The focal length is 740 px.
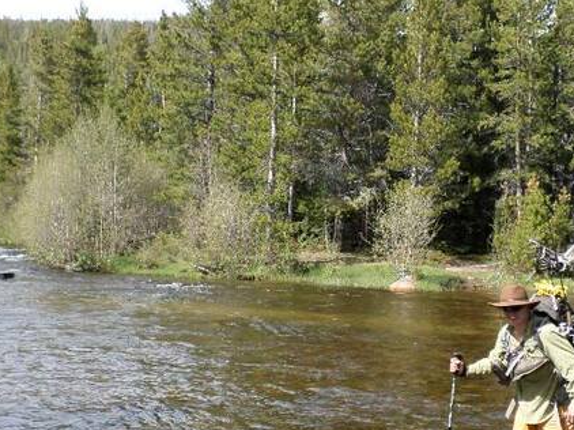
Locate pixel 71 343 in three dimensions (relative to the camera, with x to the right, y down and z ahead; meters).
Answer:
(-4.48, 2.69, 15.54)

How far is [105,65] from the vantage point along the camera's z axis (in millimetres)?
74729

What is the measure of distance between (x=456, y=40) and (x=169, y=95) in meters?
17.1

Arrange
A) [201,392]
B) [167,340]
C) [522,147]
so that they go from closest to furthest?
1. [201,392]
2. [167,340]
3. [522,147]

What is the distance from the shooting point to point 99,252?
36816mm

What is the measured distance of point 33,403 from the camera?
1045 centimetres

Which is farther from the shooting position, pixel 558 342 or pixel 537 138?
pixel 537 138

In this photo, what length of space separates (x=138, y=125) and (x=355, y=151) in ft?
62.3

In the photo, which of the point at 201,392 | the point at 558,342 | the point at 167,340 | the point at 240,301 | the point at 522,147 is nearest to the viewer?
the point at 558,342

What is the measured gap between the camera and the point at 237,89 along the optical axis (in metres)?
39.4

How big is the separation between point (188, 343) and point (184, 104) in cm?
3106

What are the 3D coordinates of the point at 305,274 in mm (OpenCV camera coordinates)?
(836, 2683, 33420)

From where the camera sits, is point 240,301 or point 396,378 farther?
point 240,301

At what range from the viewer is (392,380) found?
40.9ft

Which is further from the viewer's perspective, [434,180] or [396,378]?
[434,180]

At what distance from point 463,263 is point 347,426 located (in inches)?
1191

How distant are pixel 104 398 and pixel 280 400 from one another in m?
2.59

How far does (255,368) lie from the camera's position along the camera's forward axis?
43.8 ft

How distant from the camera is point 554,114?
40.2 m

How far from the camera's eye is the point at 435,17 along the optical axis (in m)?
37.7

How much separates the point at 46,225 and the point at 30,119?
112 feet

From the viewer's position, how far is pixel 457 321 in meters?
19.9

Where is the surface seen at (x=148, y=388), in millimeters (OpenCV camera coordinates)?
(-2159, 2720, 11577)
